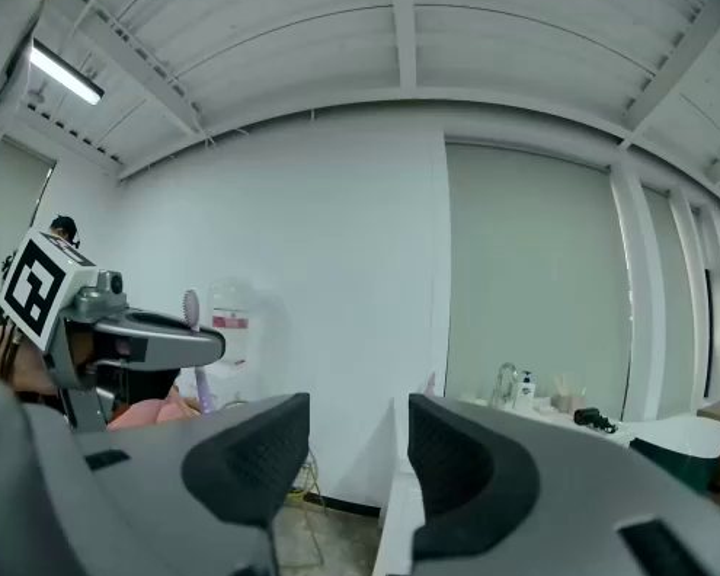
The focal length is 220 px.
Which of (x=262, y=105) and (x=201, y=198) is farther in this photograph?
(x=201, y=198)

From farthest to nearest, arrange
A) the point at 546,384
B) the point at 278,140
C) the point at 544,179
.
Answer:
the point at 278,140 > the point at 544,179 > the point at 546,384

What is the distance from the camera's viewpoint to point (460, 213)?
1311mm

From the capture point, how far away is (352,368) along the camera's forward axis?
113.9cm

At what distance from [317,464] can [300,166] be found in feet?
6.361

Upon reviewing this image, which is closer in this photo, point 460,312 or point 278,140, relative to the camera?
point 460,312

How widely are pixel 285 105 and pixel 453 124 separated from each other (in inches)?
48.68

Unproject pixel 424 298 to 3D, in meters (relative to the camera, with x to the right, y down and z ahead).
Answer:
(0.337, 0.058, 1.132)

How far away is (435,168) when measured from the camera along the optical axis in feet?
4.034

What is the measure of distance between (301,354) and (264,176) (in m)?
1.298

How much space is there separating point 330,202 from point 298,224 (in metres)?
0.245

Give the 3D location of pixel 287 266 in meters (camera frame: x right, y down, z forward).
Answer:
(-0.444, -0.128, 1.295)

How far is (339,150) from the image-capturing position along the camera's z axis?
136.7 centimetres

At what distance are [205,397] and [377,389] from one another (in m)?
1.050

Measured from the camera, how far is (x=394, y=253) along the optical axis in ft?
3.908

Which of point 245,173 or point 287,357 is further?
point 245,173

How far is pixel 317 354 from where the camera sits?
1182mm

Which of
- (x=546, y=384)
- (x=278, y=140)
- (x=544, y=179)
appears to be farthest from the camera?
(x=278, y=140)

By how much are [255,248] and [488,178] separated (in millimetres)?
1673

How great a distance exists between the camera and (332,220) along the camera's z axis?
1.287 m

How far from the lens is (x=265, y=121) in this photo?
1.576 metres

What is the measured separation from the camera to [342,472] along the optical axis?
1052 millimetres

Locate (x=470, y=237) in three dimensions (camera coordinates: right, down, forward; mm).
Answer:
(695, -312, 1277)
